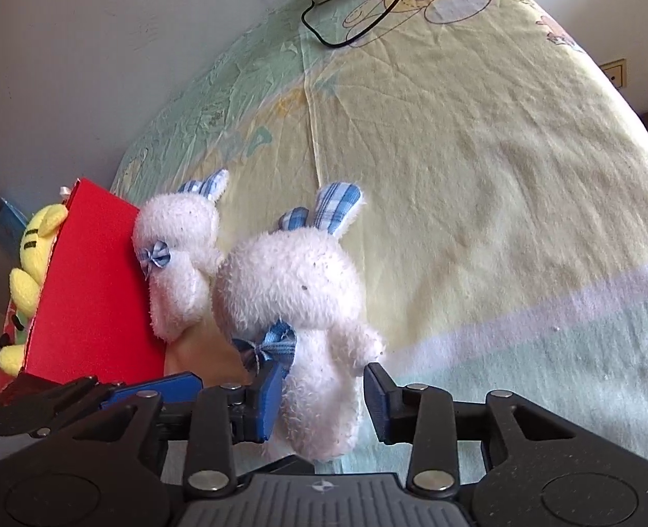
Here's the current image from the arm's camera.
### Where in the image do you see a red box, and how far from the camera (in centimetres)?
(x=91, y=291), 28.4 cm

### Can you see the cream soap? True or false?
false

